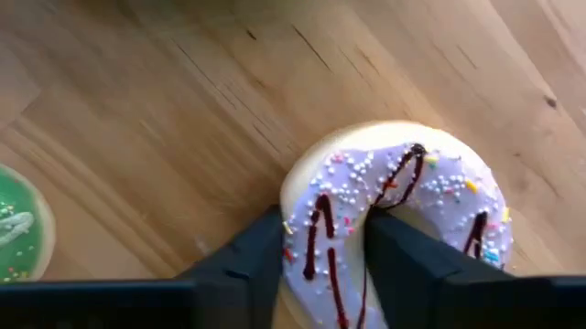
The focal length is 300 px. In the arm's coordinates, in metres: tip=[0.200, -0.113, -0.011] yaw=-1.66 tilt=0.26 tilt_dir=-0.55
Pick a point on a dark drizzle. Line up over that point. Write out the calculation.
Dark drizzle: pixel (394, 206)
Going straight down, the gripper lands at: (326, 215)
Offset right in the picture ~ 0.017 m
Offset up in the picture ~ 0.008 m
Picture right, in the arm's axes = (cos(yaw), sin(yaw)) = (cos(-1.66), sin(-1.66)) = (-0.089, -0.996)
Picture up, in the arm's axes = (-sin(yaw), cos(yaw)) = (0.996, -0.089)
Move = offset right * picture right + offset up * picture up = 0.017 * (-0.089, -0.996) + 0.008 * (0.996, -0.089) = (0.006, -0.018) m
Target = tip + move = (0.200, -0.113) + (0.006, -0.018) = (0.206, -0.131) m
Distance to move = sqrt(0.006**2 + (-0.018)**2) = 0.019 m
Lined up already (within 0.02 m)? 0.019 < 0.02, so yes
